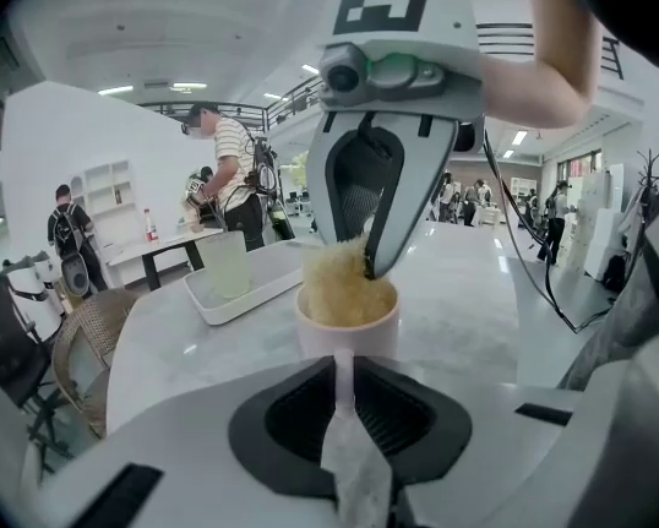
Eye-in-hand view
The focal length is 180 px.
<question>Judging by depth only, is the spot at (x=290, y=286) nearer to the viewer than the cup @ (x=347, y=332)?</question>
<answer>no</answer>
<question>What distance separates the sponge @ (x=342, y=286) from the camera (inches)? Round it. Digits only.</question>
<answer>4</answer>
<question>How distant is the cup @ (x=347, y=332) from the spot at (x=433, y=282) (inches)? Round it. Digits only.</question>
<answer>11</answer>
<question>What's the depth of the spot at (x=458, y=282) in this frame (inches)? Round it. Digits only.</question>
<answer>12</answer>
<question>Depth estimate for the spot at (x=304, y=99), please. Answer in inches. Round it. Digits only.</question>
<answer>144</answer>
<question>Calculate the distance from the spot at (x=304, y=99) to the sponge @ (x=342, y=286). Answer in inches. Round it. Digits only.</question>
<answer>214</answer>
